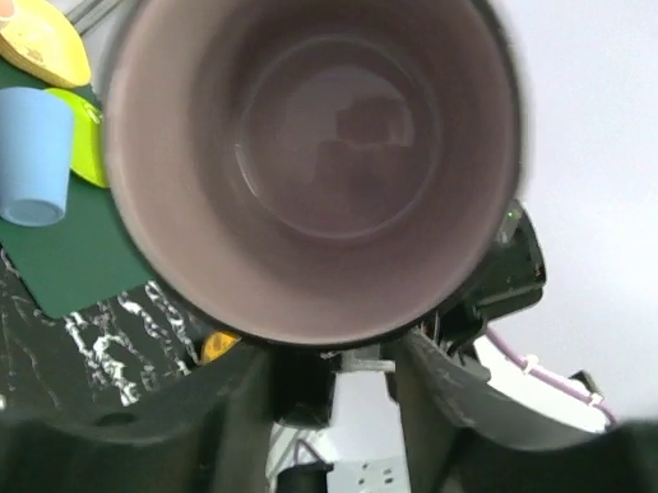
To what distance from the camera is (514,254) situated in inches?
11.35

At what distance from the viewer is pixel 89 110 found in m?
0.721

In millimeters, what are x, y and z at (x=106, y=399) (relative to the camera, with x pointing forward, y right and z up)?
(83, -37, -26)

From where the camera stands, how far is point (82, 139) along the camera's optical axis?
680 millimetres

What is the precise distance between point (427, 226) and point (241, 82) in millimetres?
67

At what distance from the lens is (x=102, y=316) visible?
1.890 ft

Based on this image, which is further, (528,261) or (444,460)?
(528,261)

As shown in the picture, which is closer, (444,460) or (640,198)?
(444,460)

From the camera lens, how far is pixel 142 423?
0.075 m

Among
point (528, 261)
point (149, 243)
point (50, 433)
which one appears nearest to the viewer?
point (50, 433)

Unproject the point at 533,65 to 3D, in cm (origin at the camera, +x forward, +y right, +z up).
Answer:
(69.5, 28.6, 25.3)

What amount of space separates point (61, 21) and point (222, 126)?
0.747m

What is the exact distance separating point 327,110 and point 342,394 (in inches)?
30.13

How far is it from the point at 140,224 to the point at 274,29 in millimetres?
63

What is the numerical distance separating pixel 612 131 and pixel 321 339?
28.38 inches

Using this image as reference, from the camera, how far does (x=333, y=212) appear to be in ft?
0.521

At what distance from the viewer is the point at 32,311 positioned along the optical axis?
1.642 feet

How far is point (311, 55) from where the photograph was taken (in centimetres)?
14.5

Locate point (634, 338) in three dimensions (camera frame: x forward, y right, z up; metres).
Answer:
(0.732, 0.464, -0.139)

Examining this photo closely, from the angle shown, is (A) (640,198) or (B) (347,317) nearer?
(B) (347,317)

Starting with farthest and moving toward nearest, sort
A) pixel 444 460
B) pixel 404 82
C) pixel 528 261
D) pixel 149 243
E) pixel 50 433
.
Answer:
pixel 528 261, pixel 404 82, pixel 149 243, pixel 444 460, pixel 50 433

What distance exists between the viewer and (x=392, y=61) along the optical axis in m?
0.142

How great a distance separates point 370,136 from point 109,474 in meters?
0.116
